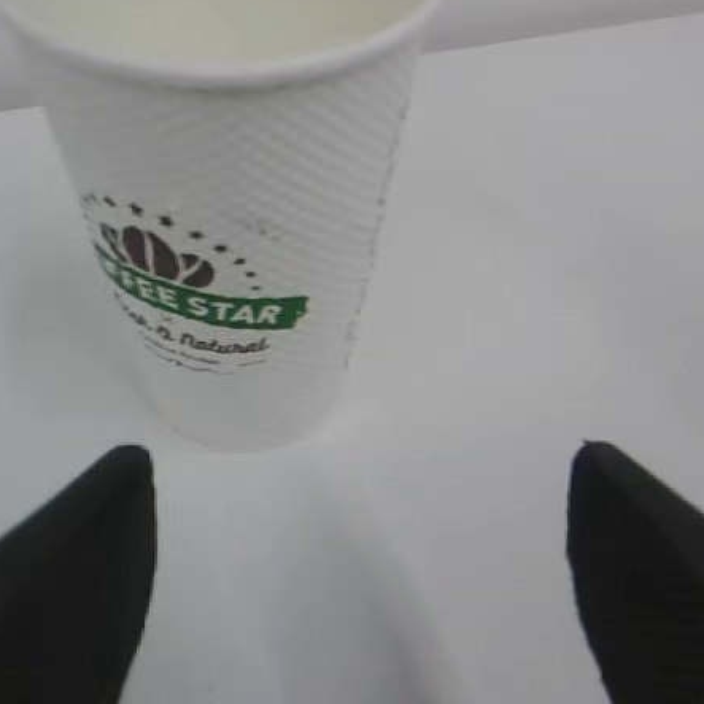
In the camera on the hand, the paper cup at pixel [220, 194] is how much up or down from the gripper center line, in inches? up by 1.6 inches
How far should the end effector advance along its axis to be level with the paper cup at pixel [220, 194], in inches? 1.3 inches
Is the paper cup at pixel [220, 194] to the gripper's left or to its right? left
